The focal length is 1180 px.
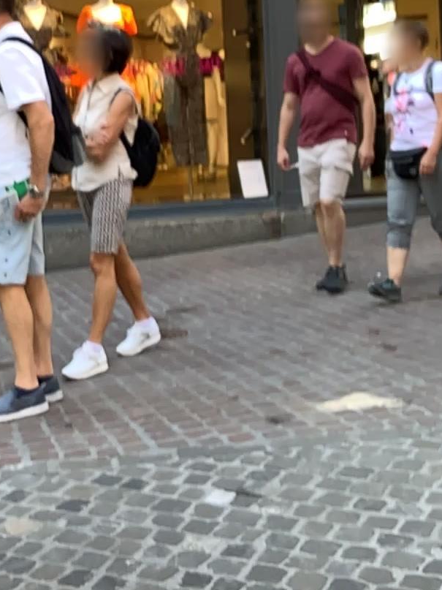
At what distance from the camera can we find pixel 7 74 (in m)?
4.58

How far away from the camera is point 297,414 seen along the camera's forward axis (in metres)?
4.37

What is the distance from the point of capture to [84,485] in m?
3.78

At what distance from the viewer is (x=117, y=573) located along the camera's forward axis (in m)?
3.16
